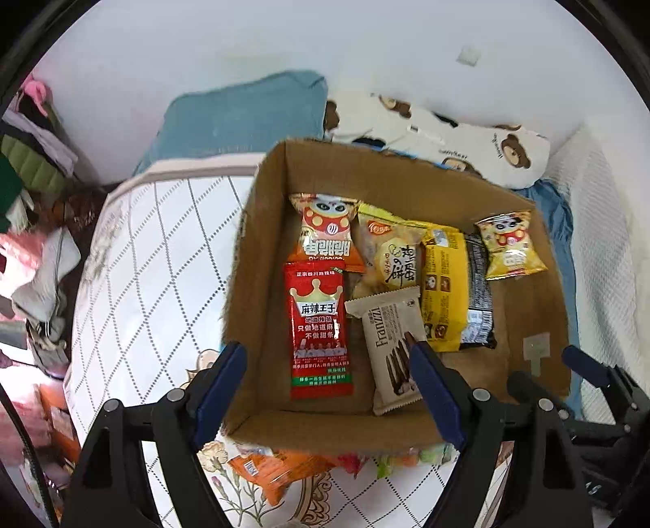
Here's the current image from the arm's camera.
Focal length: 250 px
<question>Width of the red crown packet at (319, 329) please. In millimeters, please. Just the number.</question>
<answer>53</answer>
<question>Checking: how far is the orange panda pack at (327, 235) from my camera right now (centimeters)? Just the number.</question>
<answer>24.5</answer>
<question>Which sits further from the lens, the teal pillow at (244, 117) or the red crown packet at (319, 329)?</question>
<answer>teal pillow</answer>
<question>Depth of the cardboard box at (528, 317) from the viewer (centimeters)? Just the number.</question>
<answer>24.2</answer>
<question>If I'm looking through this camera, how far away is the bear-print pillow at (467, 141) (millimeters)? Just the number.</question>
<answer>765</answer>
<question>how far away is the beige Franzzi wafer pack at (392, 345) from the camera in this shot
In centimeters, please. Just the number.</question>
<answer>22.2</answer>
